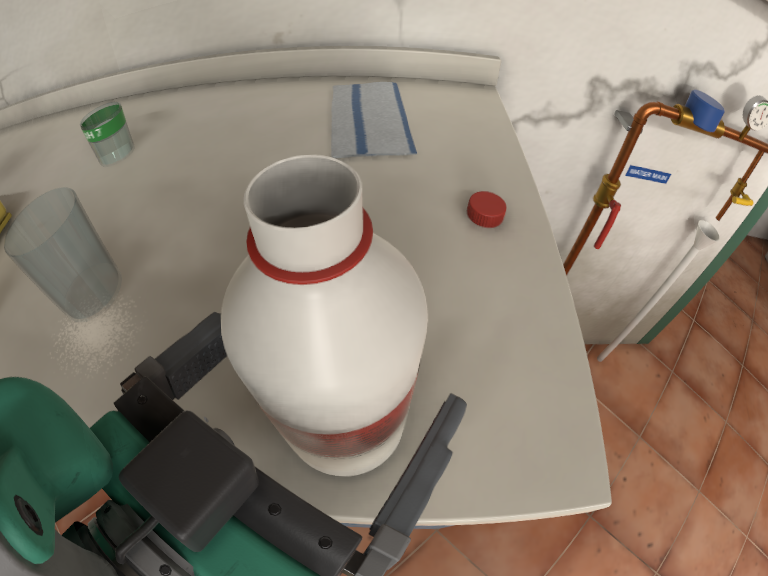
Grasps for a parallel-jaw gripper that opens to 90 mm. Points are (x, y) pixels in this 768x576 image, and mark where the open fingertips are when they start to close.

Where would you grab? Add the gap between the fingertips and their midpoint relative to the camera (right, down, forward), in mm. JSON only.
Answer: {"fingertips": [[456, 204], [513, 221]], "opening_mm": 59, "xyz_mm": [100, -75, 383]}

